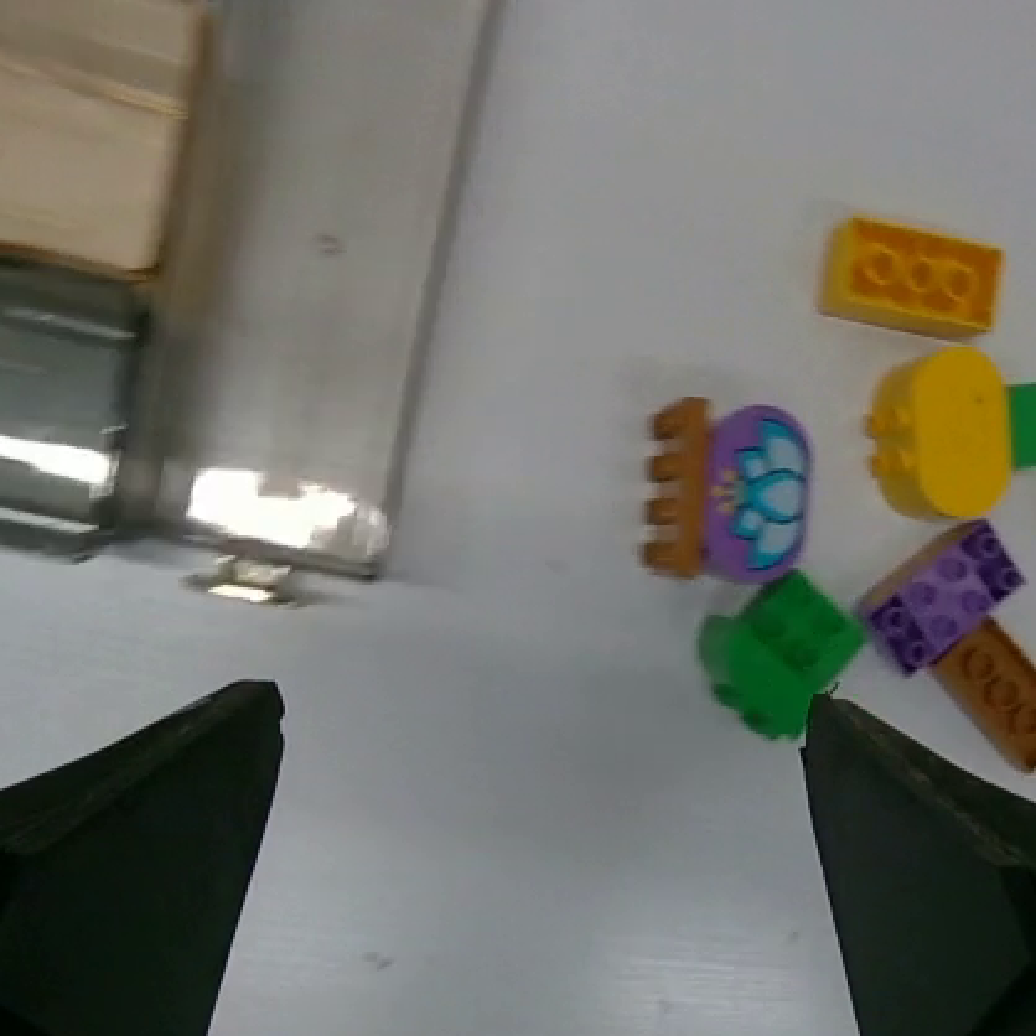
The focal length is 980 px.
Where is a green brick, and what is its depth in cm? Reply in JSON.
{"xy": [1029, 397], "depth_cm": 36.3}
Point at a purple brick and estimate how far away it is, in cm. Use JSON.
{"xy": [962, 581], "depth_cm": 37.5}
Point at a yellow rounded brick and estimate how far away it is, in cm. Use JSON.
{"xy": [940, 410], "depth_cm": 35.7}
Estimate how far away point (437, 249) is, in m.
0.349
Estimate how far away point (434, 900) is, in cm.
36.2
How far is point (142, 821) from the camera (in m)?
0.104
